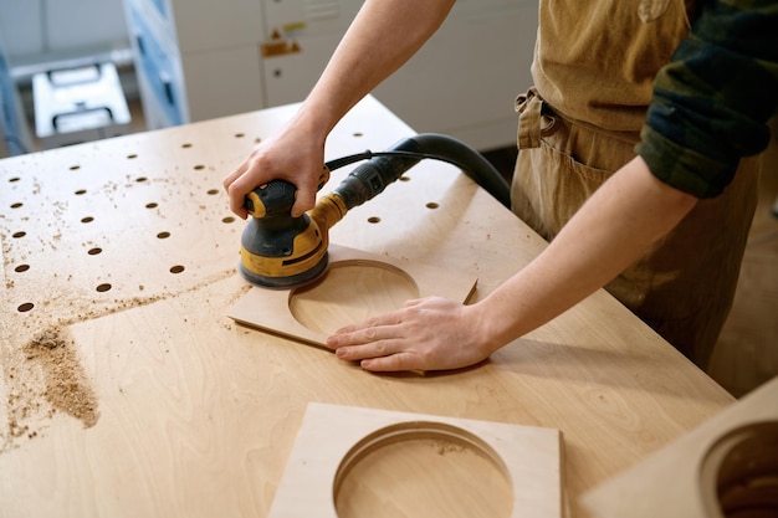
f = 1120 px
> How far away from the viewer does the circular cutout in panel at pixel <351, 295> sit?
I'd estimate 1467mm.
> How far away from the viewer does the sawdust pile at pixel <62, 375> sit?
I'd estimate 1323mm.
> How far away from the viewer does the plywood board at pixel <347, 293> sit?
I'd estimate 1469mm.
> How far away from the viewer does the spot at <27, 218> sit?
I'd estimate 1607mm.
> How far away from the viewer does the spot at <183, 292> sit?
I'd estimate 1454mm.
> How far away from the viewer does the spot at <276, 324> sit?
I'd estimate 1378mm.
